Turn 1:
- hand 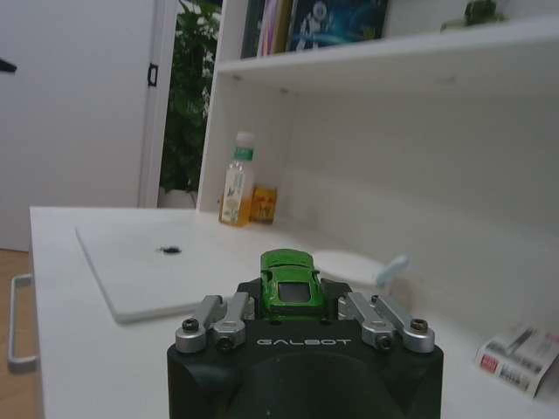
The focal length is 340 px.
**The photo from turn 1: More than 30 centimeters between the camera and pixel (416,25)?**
Yes

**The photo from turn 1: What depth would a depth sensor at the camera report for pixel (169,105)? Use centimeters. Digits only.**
213.7

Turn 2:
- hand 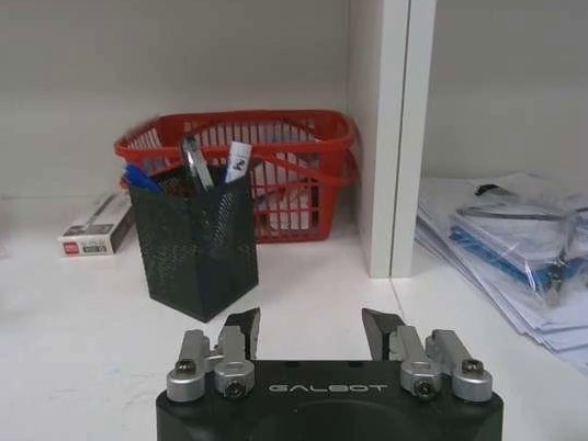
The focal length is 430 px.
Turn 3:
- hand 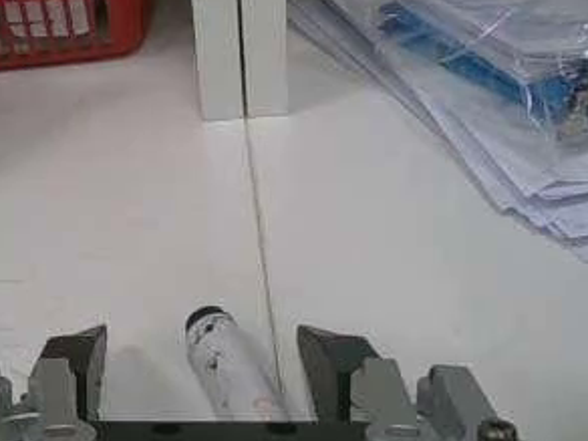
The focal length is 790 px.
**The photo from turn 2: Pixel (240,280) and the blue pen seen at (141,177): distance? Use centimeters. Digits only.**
11.9

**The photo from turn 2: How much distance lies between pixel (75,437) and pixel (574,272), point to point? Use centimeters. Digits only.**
39.0

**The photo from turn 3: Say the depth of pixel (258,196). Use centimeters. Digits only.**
29.9

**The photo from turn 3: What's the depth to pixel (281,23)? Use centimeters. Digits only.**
32.5

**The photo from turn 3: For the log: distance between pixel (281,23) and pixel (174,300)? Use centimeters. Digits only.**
13.5

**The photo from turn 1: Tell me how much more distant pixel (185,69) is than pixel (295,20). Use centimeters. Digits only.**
149.2

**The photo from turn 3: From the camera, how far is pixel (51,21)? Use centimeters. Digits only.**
38.5

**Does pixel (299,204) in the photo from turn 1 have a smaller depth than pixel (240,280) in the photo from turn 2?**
No

